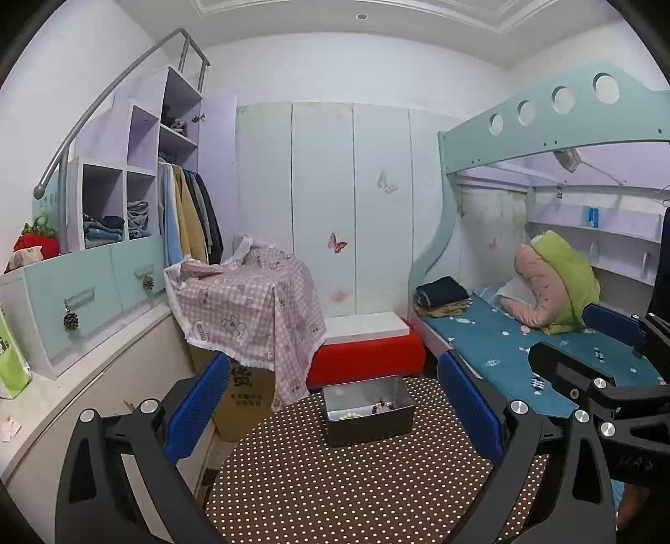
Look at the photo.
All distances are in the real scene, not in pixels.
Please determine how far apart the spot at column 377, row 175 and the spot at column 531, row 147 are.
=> 1013 mm
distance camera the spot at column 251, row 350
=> 896 mm
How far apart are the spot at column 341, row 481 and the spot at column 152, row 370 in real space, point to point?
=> 745 mm
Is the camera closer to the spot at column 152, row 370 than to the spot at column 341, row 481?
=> No
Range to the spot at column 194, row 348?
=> 965 mm
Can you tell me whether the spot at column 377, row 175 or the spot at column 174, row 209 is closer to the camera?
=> The spot at column 174, row 209
